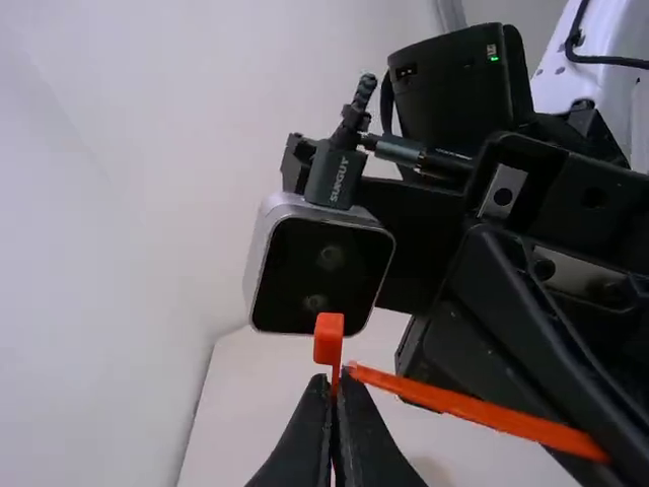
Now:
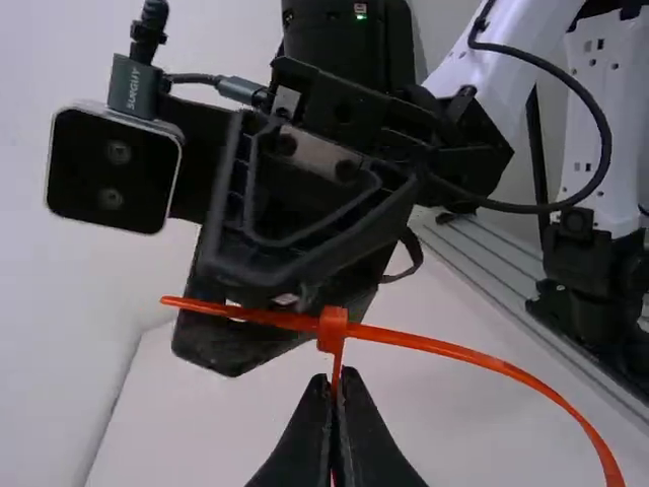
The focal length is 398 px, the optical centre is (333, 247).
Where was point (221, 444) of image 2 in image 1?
hidden
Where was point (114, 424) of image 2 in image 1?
[197, 426]
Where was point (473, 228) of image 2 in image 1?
hidden
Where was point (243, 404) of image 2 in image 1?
hidden
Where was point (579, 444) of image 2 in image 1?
out of view
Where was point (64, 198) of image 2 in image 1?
moved
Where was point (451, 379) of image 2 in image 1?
hidden
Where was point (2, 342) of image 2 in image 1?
[106, 352]
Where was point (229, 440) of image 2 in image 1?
hidden
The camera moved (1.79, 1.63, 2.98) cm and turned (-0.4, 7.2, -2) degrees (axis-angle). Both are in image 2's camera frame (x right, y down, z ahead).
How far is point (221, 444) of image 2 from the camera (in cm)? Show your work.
In image 1: hidden, so can't triangulate
Depth by eye ≈ 55.1 cm
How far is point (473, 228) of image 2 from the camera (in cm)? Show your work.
In image 1: hidden, so can't triangulate
Depth by eye ≈ 79.5 cm
